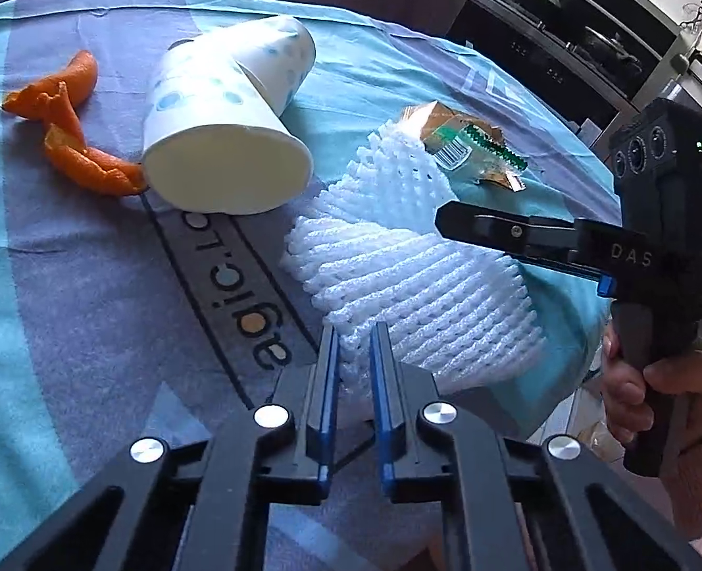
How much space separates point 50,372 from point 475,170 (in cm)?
27.9

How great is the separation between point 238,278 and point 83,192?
83 mm

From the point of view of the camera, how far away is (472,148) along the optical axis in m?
0.270

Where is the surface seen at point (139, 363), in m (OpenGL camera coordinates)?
(-0.073, -0.029, -0.125)

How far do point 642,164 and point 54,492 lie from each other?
29.2 cm

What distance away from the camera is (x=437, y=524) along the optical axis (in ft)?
0.440

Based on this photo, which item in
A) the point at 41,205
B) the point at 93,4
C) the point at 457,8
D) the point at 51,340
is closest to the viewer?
the point at 51,340

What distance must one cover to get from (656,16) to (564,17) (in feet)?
1.735

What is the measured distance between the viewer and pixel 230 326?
15.0 centimetres

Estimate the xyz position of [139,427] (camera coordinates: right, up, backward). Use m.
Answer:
(-0.068, -0.048, -0.113)

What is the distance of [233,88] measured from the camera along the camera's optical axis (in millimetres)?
154

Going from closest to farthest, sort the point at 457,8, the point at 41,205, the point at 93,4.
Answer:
the point at 41,205 → the point at 93,4 → the point at 457,8

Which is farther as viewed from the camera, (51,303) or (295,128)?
(295,128)

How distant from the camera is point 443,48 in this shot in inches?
20.74

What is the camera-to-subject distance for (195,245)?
0.163 m

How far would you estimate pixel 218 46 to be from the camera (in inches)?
7.09

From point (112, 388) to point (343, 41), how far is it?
1.319ft

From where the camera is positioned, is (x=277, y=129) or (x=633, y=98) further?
(x=633, y=98)

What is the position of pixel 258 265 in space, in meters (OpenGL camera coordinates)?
(-0.040, 0.008, -0.172)

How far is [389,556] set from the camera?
0.120m

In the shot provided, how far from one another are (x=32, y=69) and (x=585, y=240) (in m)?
0.322

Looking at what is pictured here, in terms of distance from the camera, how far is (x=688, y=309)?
136 millimetres

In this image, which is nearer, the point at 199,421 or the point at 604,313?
the point at 199,421
